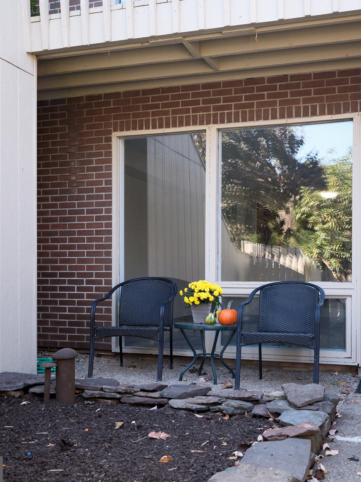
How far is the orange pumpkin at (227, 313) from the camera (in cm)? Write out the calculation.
Opposite edges: (231, 300), (231, 325)
Actual span ~ 19.7 cm
Apparent span = 325 - 300 = 25 px
Focal length ~ 530 px
Depth = focal length * actual span / apparent span = 530 * 19.7 / 25 = 417.6 cm
